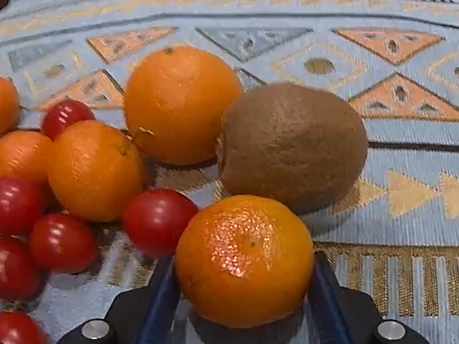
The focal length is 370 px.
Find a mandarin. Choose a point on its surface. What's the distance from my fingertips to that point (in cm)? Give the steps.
Where the fingertips would meet: pixel (244, 271), depth ≈ 12.9 cm
Mandarin: pixel (245, 260), depth ≈ 10.1 cm
Ahead = object depth − fingertip depth = 10.1 − 12.9 = -2.8 cm
Right of the fingertips ≈ 0.0 cm
Down from the fingertips ≈ -1.1 cm
Distance = √(ahead² + right² + down²) = √((-2.8)² + 0.0² + (-1.1)²) = 3.0 cm
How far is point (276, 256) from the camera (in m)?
0.103
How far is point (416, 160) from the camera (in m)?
0.166
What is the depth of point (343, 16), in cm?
25.7
